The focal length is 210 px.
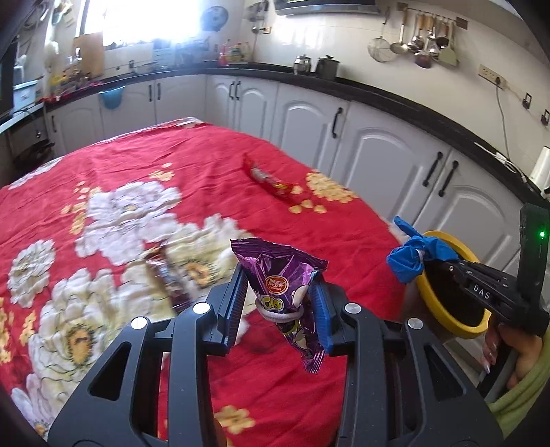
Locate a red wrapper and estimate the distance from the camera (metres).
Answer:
(267,179), 0.322 metres

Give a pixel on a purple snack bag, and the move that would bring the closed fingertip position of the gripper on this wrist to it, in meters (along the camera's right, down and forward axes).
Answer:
[282,282], offset (0.004, -0.004, -0.031)

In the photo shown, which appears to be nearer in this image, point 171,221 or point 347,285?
point 347,285

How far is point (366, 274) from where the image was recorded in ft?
0.741

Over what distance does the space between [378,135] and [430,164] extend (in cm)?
20.6

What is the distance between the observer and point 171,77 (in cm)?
113.4

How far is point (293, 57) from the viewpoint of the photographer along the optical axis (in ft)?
4.282

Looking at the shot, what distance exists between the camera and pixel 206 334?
0.214 feet

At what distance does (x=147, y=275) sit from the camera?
179 millimetres

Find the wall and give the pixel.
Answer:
[355, 37]

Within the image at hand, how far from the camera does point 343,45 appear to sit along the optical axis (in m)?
0.982

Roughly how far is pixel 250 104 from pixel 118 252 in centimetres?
112.9

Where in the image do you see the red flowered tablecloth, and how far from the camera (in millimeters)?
[172, 165], 346 millimeters

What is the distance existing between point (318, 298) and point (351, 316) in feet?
0.062

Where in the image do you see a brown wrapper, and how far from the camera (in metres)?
(165, 275), 0.173 metres

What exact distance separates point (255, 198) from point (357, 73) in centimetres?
126.5

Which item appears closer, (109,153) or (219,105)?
(109,153)

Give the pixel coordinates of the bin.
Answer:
(447, 322)

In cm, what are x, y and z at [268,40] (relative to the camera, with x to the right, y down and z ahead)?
(-5.4, -158.7, 138.2)

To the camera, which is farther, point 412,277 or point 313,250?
point 313,250

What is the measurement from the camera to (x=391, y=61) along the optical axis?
32.62 inches

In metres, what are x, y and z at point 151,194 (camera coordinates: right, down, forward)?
(-0.183, -0.036, 0.274)

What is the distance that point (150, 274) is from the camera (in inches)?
7.12
